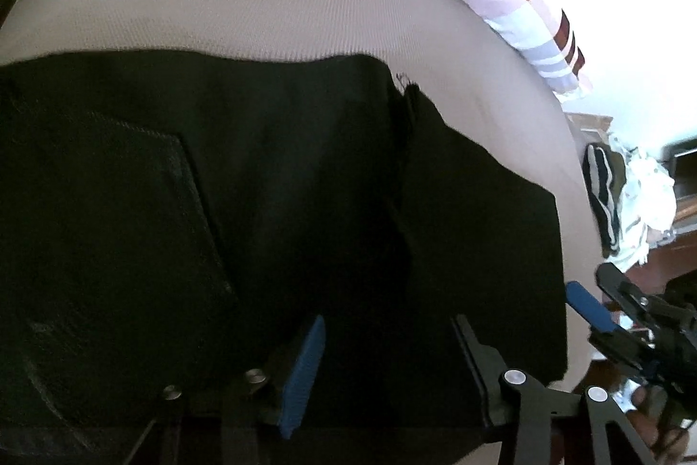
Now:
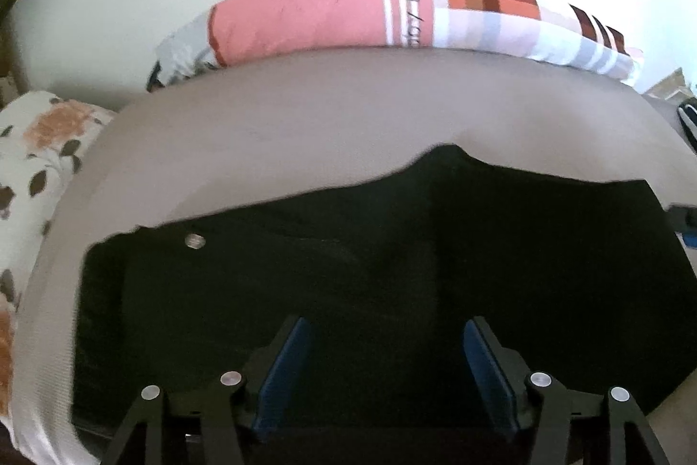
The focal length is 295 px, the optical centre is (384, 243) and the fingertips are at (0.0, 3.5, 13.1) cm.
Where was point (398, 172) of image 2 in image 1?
[303, 63]
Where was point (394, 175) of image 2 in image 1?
[295, 66]
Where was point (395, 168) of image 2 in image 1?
[303, 56]
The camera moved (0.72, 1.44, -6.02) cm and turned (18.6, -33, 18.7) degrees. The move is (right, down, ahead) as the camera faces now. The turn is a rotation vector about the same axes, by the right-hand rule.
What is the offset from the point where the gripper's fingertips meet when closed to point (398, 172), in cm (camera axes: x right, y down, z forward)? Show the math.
Same point in image 1: (303, 63)
Lens distortion: too large to triangulate
Estimated depth ≈ 22.1 cm
Right of the camera = (x − centre x) × depth / focal length = (398 − 384) × 22.1 / 295 = 1.0 cm
Down from the camera = (y − centre y) × depth / focal length = (172 − 243) × 22.1 / 295 = -5.3 cm
Offset = (right, down, depth) − fingertips = (1.0, -5.3, 22.1) − (0.0, 3.5, 13.1) = (1.0, -8.8, 9.0) cm
Would the fingertips close on that exact spot? no
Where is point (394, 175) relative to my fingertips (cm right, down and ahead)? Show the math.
Same point in image 1: (295, 66)
Lens distortion: too large to triangulate
Estimated depth ≈ 21.9 cm
Right of the camera = (x − centre x) × depth / focal length = (394 − 384) × 21.9 / 295 = 0.7 cm
Down from the camera = (y − centre y) × depth / focal length = (175 − 243) × 21.9 / 295 = -5.0 cm
Offset = (right, down, depth) − fingertips = (0.7, -5.0, 21.9) − (0.0, 3.5, 13.1) = (0.7, -8.5, 8.8) cm
Would the fingertips close on that exact spot? no
